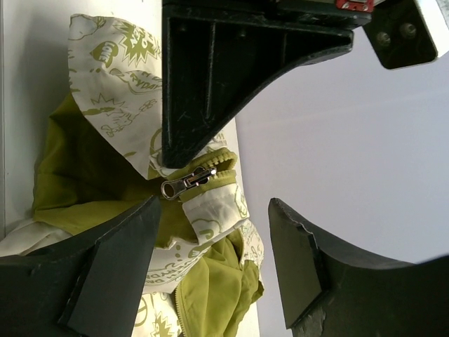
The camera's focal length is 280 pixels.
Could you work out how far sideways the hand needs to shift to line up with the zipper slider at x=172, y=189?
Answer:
left 0.026 m
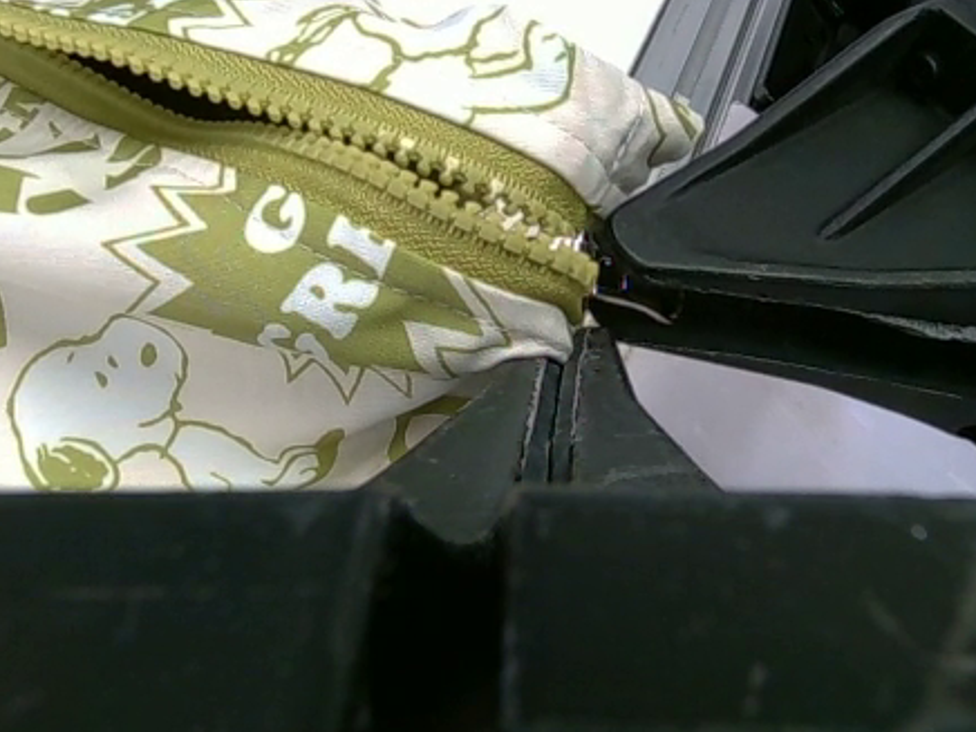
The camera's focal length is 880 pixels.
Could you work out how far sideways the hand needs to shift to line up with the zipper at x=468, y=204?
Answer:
left 0.015 m
